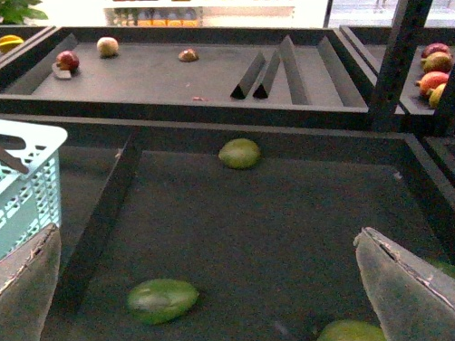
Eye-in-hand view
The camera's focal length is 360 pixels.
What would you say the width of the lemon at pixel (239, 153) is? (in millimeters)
93mm.
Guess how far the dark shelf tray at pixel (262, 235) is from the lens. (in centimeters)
65.0cm.
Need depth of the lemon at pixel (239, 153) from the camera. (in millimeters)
796mm.
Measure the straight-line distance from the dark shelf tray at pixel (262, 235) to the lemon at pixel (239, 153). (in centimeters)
21.0cm.
